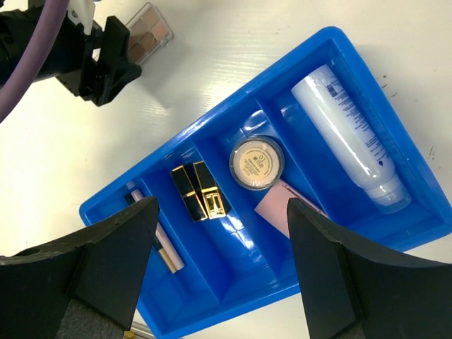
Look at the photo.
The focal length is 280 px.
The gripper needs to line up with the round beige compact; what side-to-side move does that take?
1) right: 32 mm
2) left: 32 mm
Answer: 1) right: 32 mm
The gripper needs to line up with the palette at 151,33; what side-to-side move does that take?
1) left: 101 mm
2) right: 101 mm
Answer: 1) left: 101 mm
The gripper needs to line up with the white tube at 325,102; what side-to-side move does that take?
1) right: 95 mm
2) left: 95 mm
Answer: 1) right: 95 mm
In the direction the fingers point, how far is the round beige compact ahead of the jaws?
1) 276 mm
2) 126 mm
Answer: 2) 126 mm
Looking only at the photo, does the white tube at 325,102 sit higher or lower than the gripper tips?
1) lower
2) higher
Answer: 2) higher
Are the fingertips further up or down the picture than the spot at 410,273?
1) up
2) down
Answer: 1) up
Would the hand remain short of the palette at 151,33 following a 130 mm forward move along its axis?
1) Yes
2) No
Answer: 1) Yes
